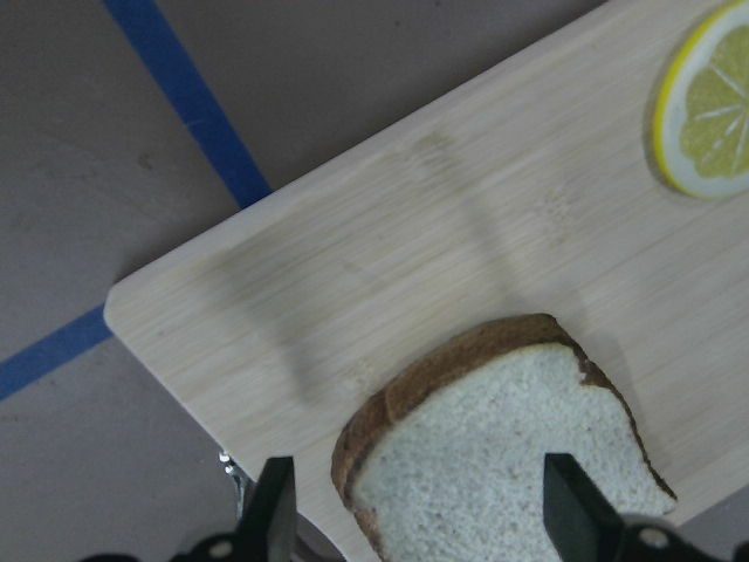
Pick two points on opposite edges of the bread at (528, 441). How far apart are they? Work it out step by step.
Physical size ≈ 9.8 cm
Edge pixels: (362, 528), (619, 394)
Size in the image = √((619 − 362)² + (528 − 394)²) = 290 px
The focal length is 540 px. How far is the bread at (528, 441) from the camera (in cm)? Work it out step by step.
Distance from the camera = focal length × physical size / size in the image = 540 × 9.8 / 290 = 18.2 cm
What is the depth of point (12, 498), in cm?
17.2
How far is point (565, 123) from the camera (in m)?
0.150
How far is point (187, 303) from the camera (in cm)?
14.3
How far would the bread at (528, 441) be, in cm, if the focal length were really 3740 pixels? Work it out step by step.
Distance from the camera = focal length × physical size / size in the image = 3740 × 9.8 / 290 = 126.4 cm
